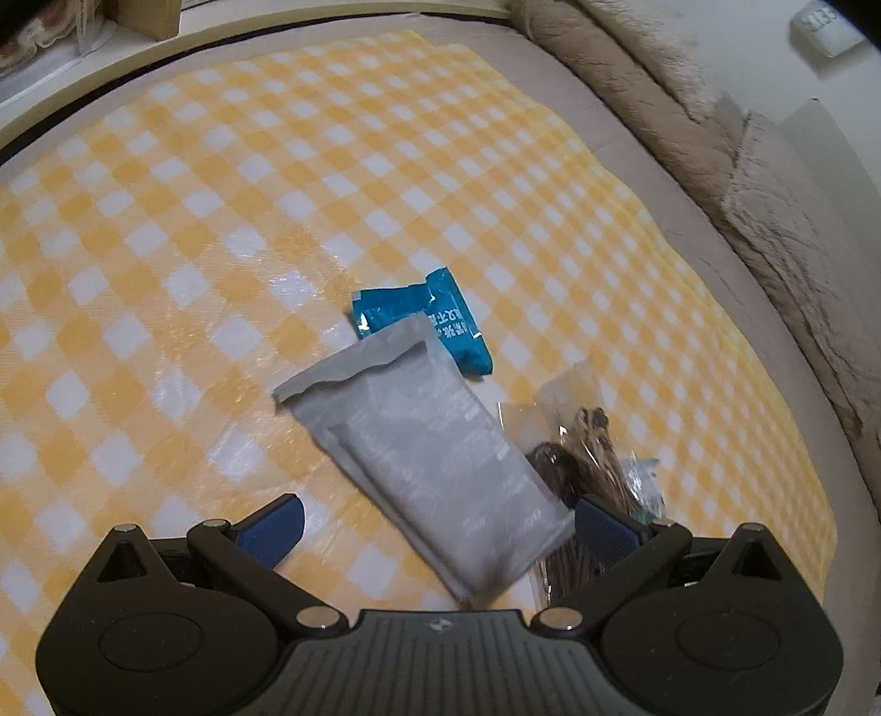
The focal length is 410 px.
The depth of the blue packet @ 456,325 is 18.8 centimetres.
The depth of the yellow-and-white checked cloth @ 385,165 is 21.5 centimetres.
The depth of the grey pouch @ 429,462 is 15.2 centimetres.
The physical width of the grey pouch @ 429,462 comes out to 5.7 centimetres.
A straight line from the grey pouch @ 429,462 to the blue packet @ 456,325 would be 6.9 centimetres long.
